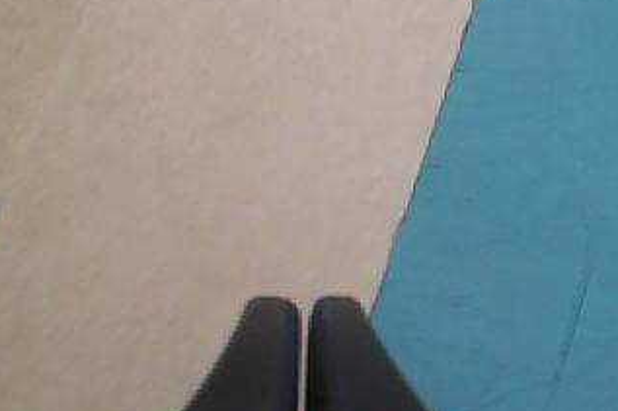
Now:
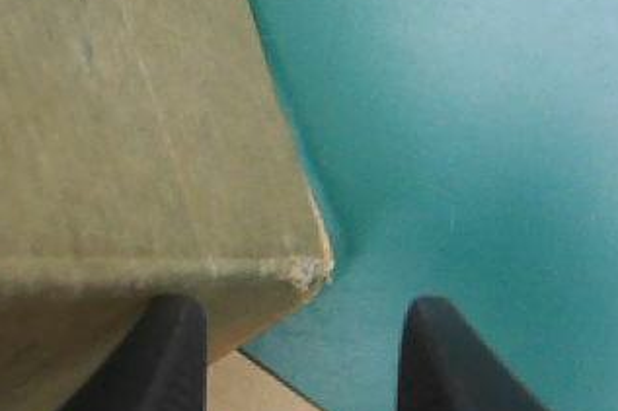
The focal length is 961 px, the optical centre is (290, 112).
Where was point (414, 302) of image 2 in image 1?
on the gripper
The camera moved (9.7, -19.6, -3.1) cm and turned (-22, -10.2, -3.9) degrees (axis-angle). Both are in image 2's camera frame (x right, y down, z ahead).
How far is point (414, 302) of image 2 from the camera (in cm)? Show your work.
In image 1: it moves with the camera, so can't triangulate
Depth by eye ≈ 11.8 cm
